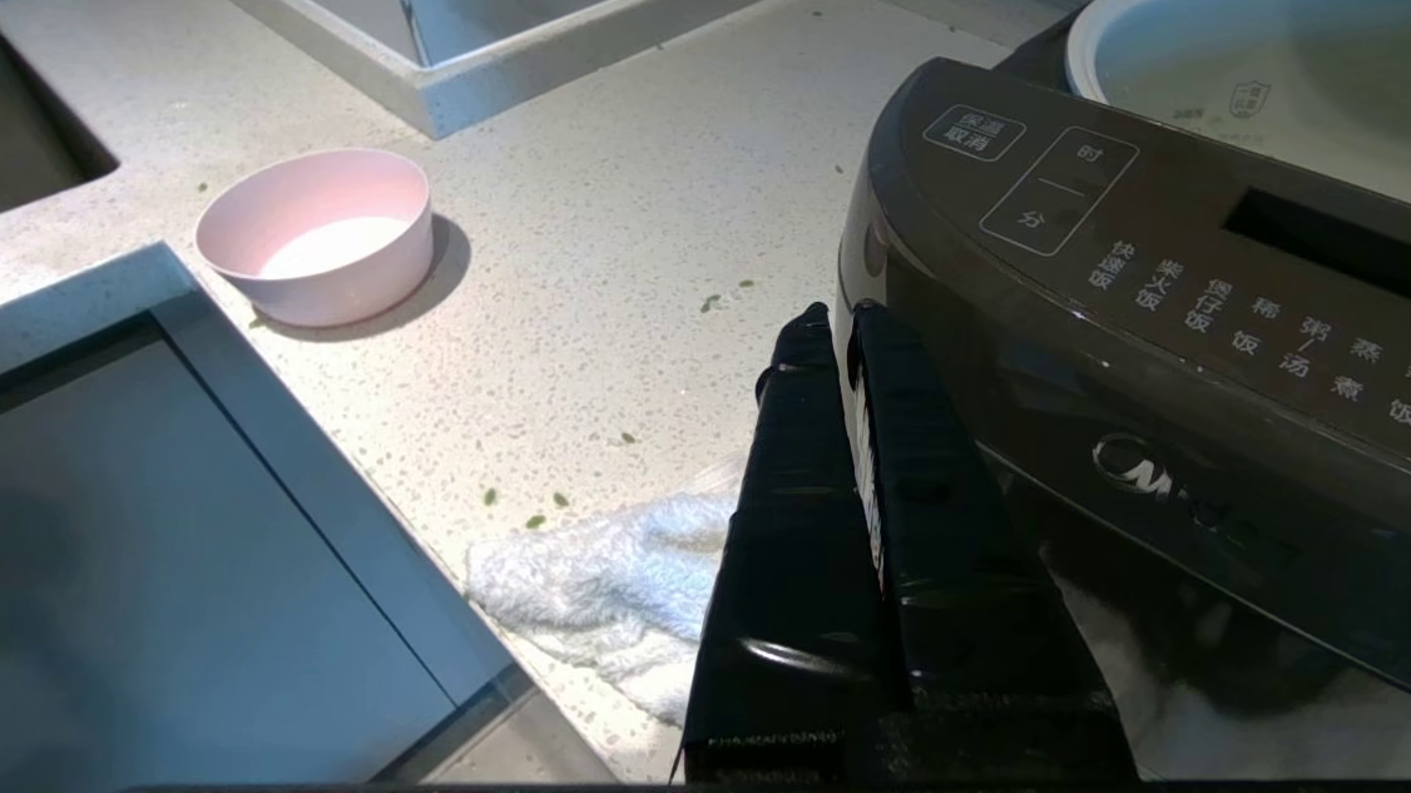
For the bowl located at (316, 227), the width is 11.5cm.
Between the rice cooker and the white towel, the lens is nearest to the rice cooker.
